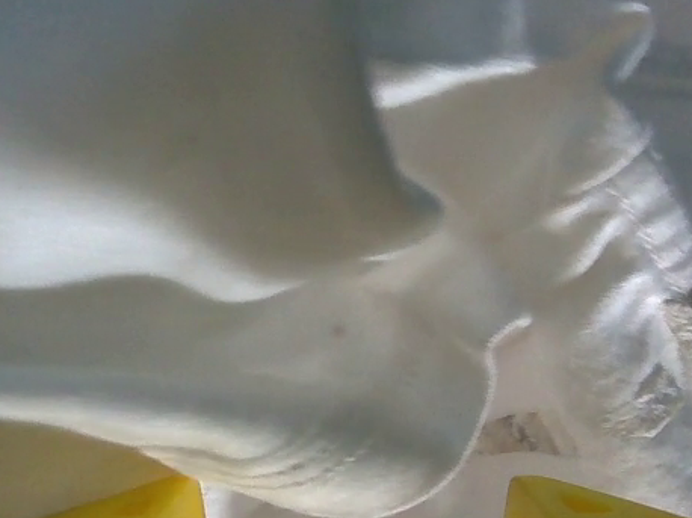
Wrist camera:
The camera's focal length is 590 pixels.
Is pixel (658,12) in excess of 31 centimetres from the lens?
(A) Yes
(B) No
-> (B)
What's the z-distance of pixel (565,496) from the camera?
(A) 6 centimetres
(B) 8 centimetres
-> (B)
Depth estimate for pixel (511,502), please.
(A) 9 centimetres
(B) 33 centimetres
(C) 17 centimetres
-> (A)
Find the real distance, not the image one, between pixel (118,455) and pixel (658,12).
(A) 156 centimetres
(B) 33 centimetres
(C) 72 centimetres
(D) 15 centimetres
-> (D)
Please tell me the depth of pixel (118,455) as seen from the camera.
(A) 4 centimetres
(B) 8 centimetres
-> (B)
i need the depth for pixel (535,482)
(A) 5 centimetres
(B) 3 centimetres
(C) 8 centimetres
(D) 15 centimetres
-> (C)
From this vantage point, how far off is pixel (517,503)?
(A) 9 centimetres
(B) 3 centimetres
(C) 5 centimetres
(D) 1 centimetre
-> (A)
